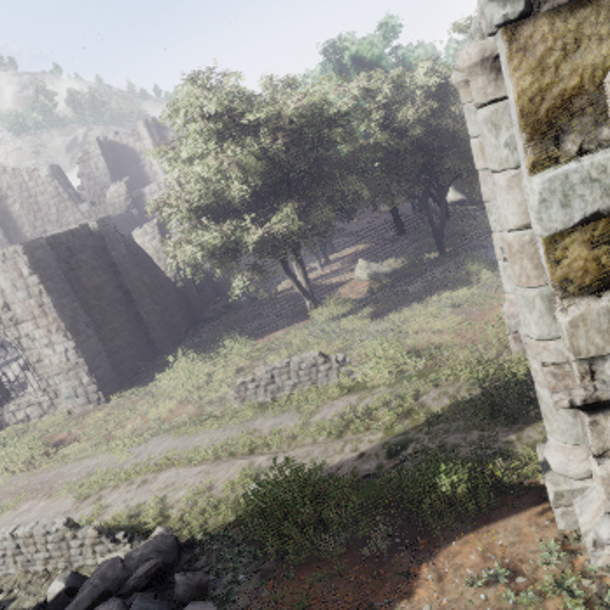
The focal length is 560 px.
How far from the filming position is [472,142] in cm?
1091

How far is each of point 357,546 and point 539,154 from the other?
18.7 ft

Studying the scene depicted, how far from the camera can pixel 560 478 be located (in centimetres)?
648

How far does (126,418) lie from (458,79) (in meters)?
13.1

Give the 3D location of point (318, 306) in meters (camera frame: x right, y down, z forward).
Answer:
(0.62, 0.12, 21.99)

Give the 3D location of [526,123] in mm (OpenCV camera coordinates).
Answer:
(1913, -1546, 4751)

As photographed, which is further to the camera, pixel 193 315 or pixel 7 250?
pixel 193 315

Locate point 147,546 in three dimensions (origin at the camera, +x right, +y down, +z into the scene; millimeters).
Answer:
(-2518, 3925, 9065)

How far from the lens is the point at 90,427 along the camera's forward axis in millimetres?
17471

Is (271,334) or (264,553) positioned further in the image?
(271,334)

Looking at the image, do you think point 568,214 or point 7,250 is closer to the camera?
point 568,214

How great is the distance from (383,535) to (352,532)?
55 cm

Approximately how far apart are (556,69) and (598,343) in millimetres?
2513

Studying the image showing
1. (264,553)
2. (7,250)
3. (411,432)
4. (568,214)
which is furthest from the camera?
(7,250)

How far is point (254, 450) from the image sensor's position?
38.6 feet

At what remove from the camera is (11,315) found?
64.2 ft

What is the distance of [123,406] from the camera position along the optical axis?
1874 centimetres

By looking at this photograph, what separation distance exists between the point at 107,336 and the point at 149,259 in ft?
21.1

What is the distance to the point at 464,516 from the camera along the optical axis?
7.35 meters

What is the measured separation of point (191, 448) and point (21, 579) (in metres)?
4.02

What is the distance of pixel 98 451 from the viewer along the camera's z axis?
49.5 ft

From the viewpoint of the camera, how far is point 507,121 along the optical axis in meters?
5.39

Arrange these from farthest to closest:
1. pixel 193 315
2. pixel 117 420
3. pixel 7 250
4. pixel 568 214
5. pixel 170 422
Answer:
pixel 193 315, pixel 7 250, pixel 117 420, pixel 170 422, pixel 568 214
